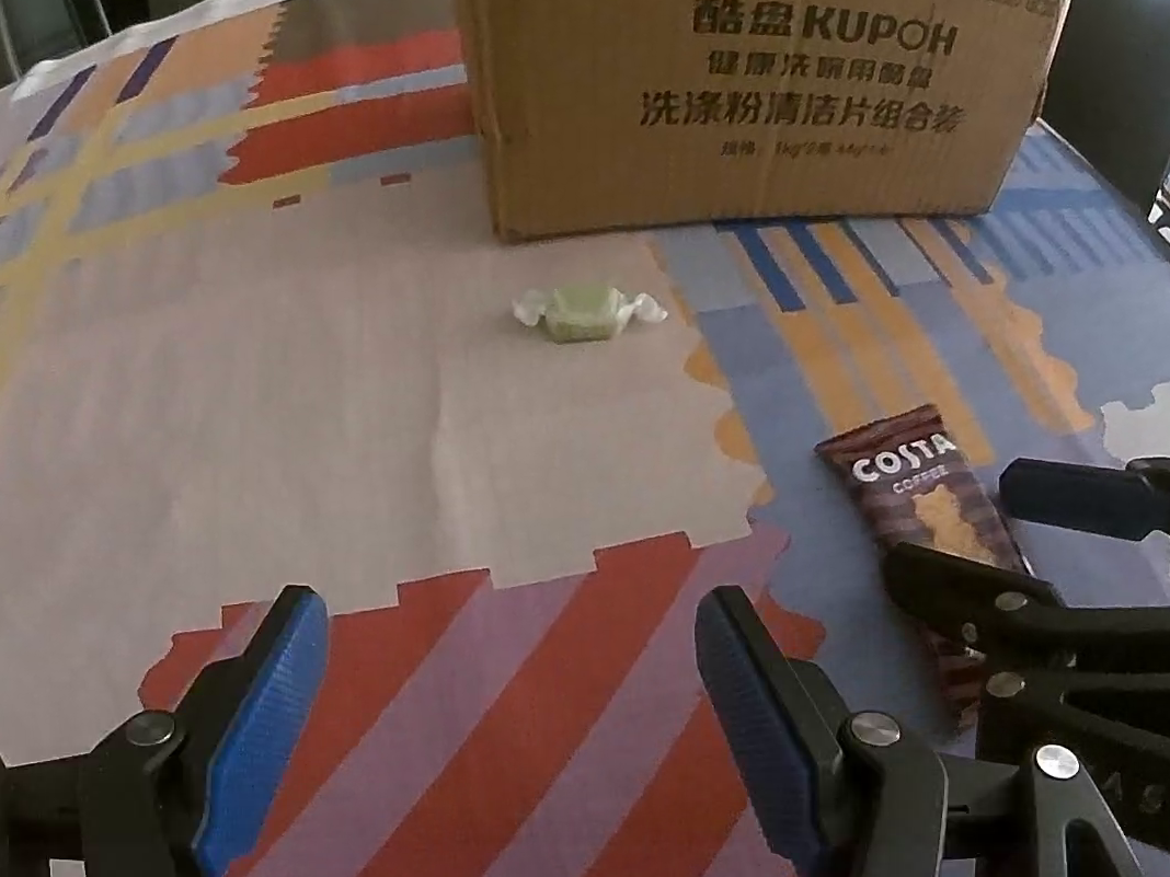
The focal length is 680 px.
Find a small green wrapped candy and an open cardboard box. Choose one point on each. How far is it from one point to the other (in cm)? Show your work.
Small green wrapped candy: pixel (586, 313), depth ≈ 21.3 cm
Open cardboard box: pixel (750, 42), depth ≈ 17.9 cm
Offset across the image ≈ 10.0 cm
Depth offset = 21.3 − 17.9 = 3.4 cm
Distance = √(offset across the image² + depth offset²) = √(10.0² + 3.4²) = 10.6 cm
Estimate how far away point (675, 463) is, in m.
0.19
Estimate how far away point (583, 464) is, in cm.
19.0
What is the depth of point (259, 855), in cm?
13.1
